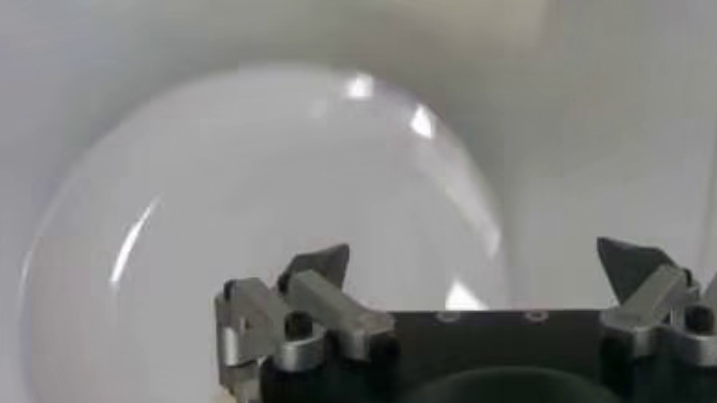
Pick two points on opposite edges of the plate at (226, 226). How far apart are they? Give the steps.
Actual size ~ 29.9 cm
Opposite edges: (22, 350), (458, 140)
Size in pixels = sqrt((458 - 22)**2 + (350 - 140)**2) = 484 px
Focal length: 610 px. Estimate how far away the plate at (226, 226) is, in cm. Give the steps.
Distance = focal length * actual size / size in pixels = 610 * 29.9 / 484 = 37.7 cm
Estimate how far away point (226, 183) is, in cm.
40.5
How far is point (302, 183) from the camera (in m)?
0.422
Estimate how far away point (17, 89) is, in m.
0.370
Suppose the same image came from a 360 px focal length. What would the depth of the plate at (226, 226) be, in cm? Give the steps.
Distance = focal length * actual size / size in pixels = 360 * 29.9 / 484 = 22.2 cm
